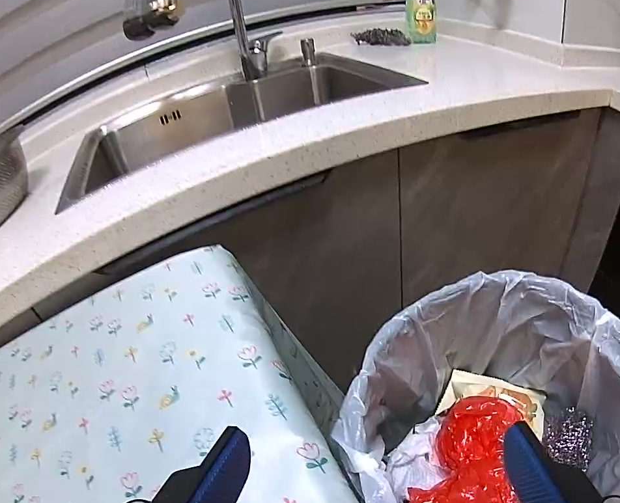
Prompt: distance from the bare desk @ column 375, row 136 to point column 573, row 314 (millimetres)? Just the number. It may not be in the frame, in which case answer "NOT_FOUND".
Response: NOT_FOUND

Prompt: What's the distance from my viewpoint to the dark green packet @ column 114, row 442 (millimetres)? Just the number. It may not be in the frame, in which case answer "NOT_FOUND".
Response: NOT_FOUND

